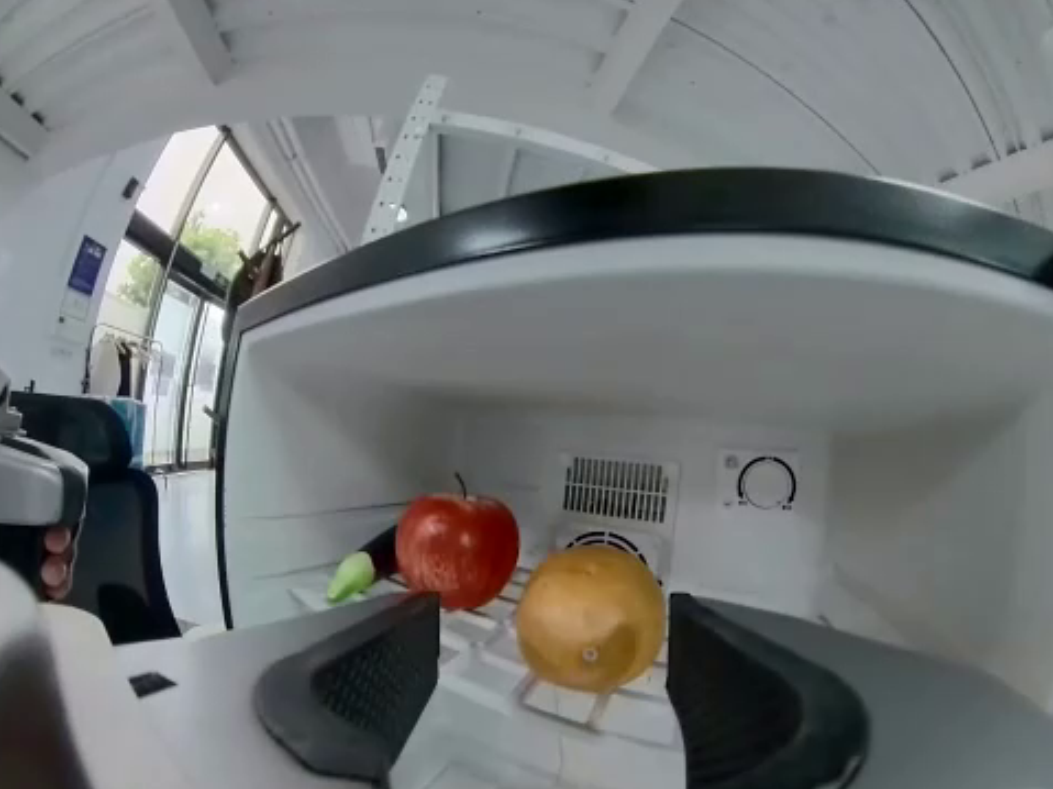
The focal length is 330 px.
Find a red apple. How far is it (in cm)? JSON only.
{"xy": [460, 548], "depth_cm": 17.6}
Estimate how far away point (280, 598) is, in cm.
17.4
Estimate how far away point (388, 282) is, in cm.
10.3
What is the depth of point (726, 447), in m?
0.24
